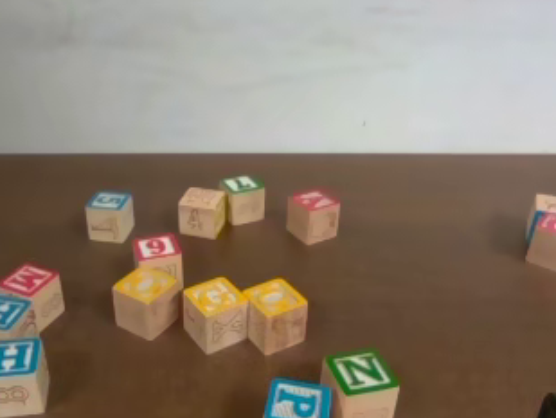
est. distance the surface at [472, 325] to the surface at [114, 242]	27.0 cm
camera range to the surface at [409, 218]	51.8 cm
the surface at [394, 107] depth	61.9 cm
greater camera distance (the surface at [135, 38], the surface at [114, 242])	the surface at [135, 38]
